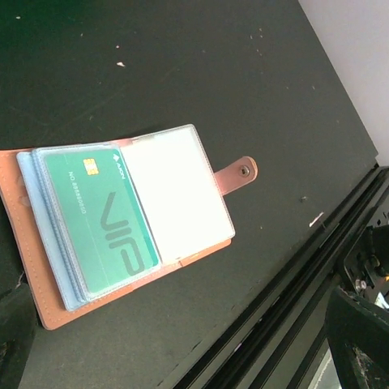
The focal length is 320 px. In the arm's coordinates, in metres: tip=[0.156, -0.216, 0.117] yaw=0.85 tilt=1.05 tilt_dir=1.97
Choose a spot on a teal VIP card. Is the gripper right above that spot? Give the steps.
Teal VIP card: at (101, 219)
Spot straight below the gripper: (63, 324)
Error right in the picture: about 0.010 m
Error up in the picture: about 0.062 m
Picture right, in the arm's axes = (cos(yaw), sin(yaw)) = (cos(0.85), sin(0.85)) = (0.660, 0.751)
Picture up, in the arm's axes = (-sin(yaw), cos(yaw)) = (-0.751, 0.660)
Move = error right * picture right + error up * picture up = 0.010 * (0.660, 0.751) + 0.062 * (-0.751, 0.660) = (-0.040, 0.048) m
Goal = tip + move = (0.156, -0.216) + (-0.040, 0.048) = (0.116, -0.168) m
Distance to move = sqrt((-0.040)^2 + 0.048^2) = 0.062 m
Lined up (within 0.02 m)? 0.062 >= 0.02, so no
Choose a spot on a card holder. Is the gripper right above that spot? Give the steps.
Card holder: at (25, 243)
Spot straight below the gripper: (63, 324)
Error right in the picture: about -0.029 m
Error up in the picture: about 0.040 m
Picture right, in the arm's axes = (cos(yaw), sin(yaw)) = (cos(0.85), sin(0.85)) = (0.660, 0.751)
Picture up, in the arm's axes = (-sin(yaw), cos(yaw)) = (-0.751, 0.660)
Move = error right * picture right + error up * picture up = -0.029 * (0.660, 0.751) + 0.040 * (-0.751, 0.660) = (-0.049, 0.005) m
Goal = tip + move = (0.156, -0.216) + (-0.049, 0.005) = (0.107, -0.211) m
Distance to move = sqrt((-0.049)^2 + 0.005^2) = 0.049 m
Lined up (within 0.02 m)? 0.049 >= 0.02, so no
